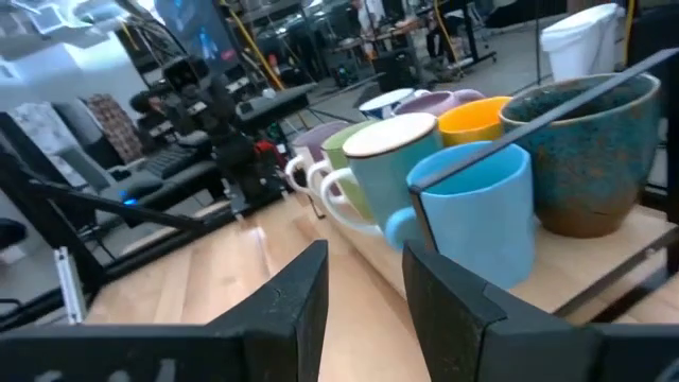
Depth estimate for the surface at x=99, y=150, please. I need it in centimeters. roughly 269.3cm
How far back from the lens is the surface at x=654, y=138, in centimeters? roughly 22.9cm
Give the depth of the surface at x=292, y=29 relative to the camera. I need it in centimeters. roughly 409.8cm
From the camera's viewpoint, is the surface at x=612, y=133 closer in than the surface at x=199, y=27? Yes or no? yes
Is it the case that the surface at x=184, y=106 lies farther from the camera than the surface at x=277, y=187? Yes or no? no
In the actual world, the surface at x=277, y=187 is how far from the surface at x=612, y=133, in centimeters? roughly 60.8cm
